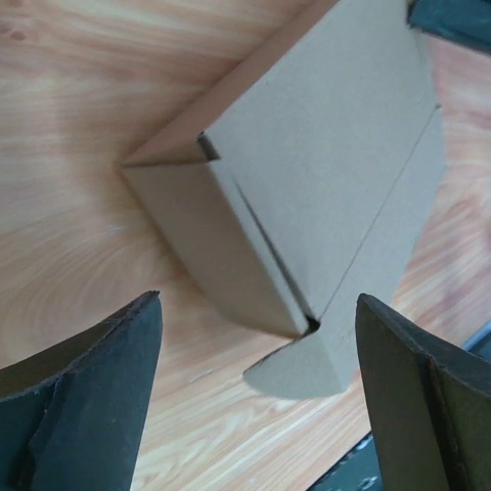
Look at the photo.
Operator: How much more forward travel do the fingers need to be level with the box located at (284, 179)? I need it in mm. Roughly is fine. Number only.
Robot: 42
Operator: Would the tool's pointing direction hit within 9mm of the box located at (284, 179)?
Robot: no
